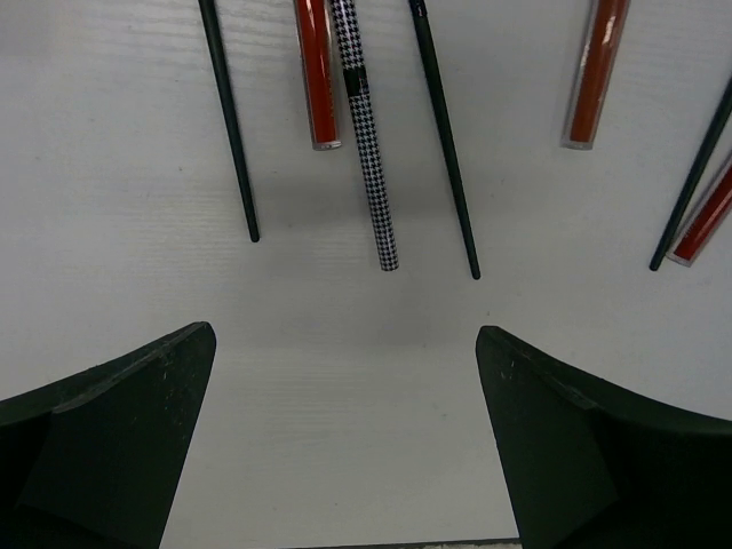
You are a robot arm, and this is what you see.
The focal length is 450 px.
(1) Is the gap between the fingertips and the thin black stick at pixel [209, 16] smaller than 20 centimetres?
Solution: Yes
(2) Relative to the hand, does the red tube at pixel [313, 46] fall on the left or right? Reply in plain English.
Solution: Left, as far as I can tell.
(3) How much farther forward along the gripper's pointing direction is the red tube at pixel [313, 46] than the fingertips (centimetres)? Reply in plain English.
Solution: I'd say 10.2 centimetres.
